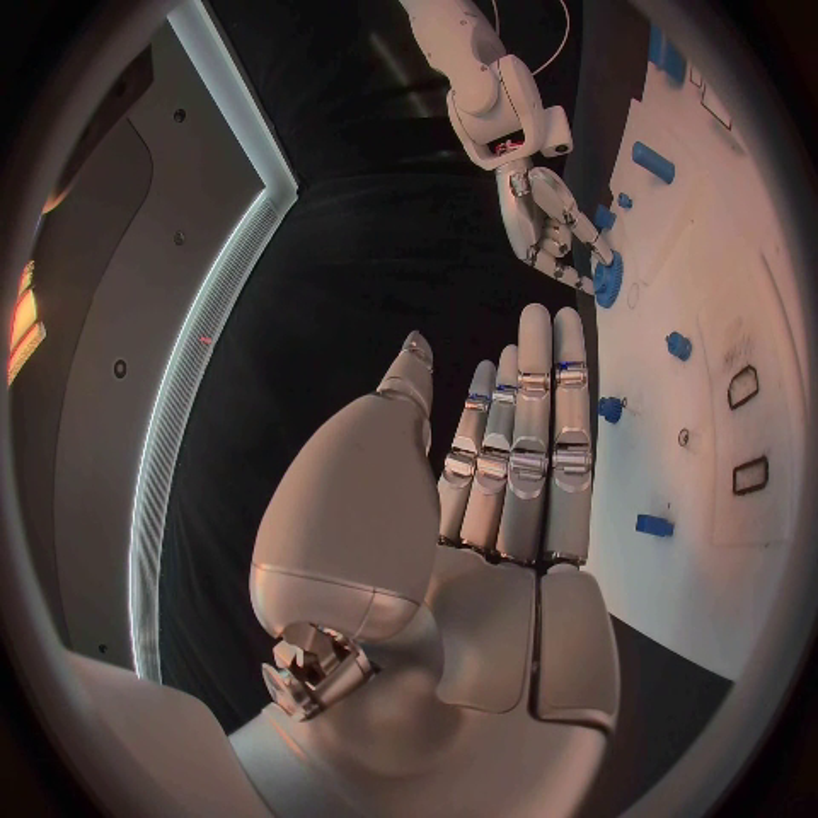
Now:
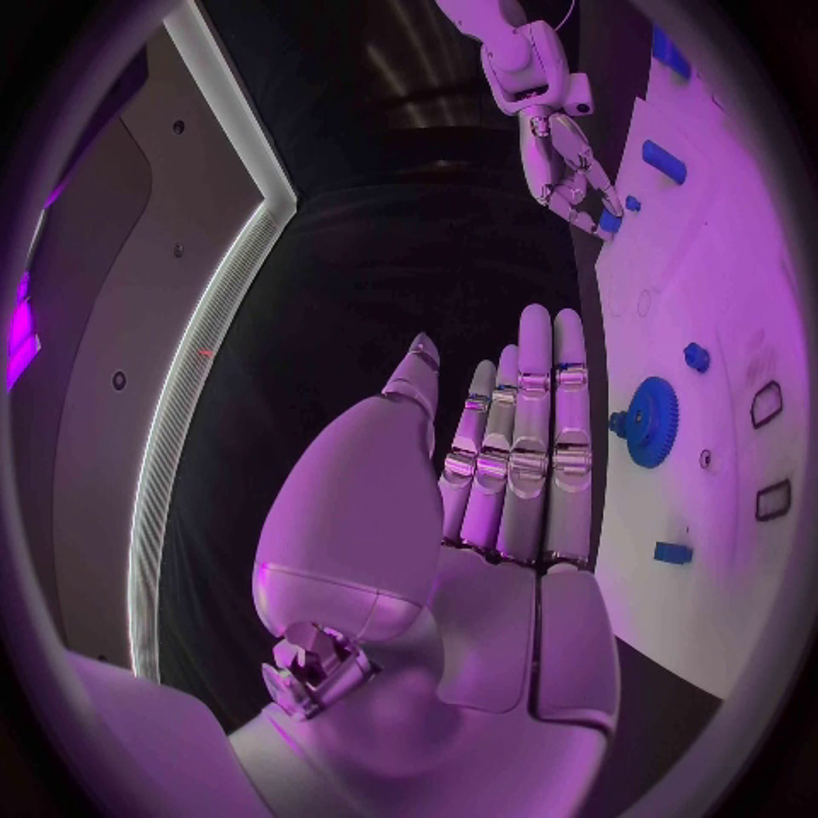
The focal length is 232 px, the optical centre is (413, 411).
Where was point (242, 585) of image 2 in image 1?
[244, 569]
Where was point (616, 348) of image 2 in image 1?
[606, 339]
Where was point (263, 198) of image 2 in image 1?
[264, 186]
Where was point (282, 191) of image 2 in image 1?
[282, 179]
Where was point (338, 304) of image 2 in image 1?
[339, 292]
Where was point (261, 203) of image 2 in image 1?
[262, 191]
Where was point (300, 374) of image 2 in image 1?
[302, 360]
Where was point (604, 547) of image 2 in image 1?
[592, 528]
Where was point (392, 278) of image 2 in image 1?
[393, 267]
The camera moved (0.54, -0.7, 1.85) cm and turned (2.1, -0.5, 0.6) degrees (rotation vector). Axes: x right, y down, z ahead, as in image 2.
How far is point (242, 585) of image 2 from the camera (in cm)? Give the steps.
In image 1: (244, 569)
Lens distortion: too large to triangulate
Estimated depth ≈ 59.3 cm
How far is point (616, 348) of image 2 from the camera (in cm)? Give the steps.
In image 1: (606, 339)
Lens distortion: too large to triangulate
Estimated depth ≈ 20.8 cm
